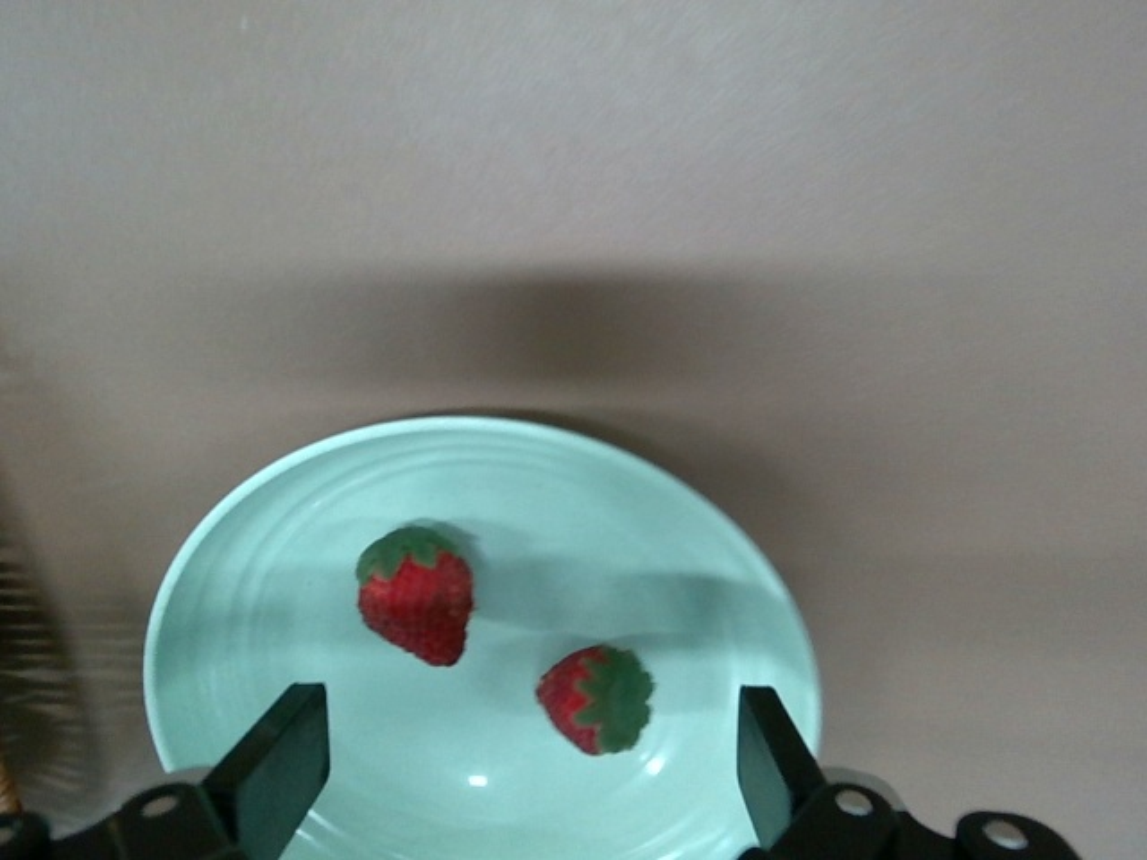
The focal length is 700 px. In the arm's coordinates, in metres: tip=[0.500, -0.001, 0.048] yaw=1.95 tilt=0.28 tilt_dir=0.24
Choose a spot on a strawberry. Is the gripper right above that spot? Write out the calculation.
Strawberry: at (416, 583)
Spot straight below the gripper: (551, 581)
Offset right in the image ≈ -0.034 m
Offset up in the image ≈ 0.016 m
Image right, in the arm's axes = (cos(yaw), sin(yaw)) = (cos(1.95), sin(1.95)) = (-0.370, 0.929)
Image up, in the arm's axes = (-sin(yaw), cos(yaw)) = (-0.929, -0.370)
Move = offset right × image right + offset up × image up = -0.034 × (-0.370, 0.929) + 0.016 × (-0.929, -0.370) = (-0.002, -0.038) m
New position = tip + move = (0.500, -0.001) + (-0.002, -0.038) = (0.498, -0.039) m
Distance to move = √((-0.002)² + (-0.038)²) = 0.038 m
Lined up (within 0.02 m)? 0.038 ≥ 0.02, so no
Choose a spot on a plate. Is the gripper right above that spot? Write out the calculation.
Plate: at (592, 547)
Spot straight below the gripper: (551, 581)
Offset right in the image ≈ 0.012 m
Offset up in the image ≈ 0.012 m
Image right, in the arm's axes = (cos(yaw), sin(yaw)) = (cos(1.95), sin(1.95)) = (-0.370, 0.929)
Image up, in the arm's axes = (-sin(yaw), cos(yaw)) = (-0.929, -0.370)
Move = offset right × image right + offset up × image up = 0.012 × (-0.370, 0.929) + 0.012 × (-0.929, -0.370) = (-0.016, 0.007) m
New position = tip + move = (0.500, -0.001) + (-0.016, 0.007) = (0.484, 0.006) m
Distance to move = √((-0.016)² + 0.007²) = 0.017 m
Lined up (within 0.02 m)? 0.017 < 0.02, so yes
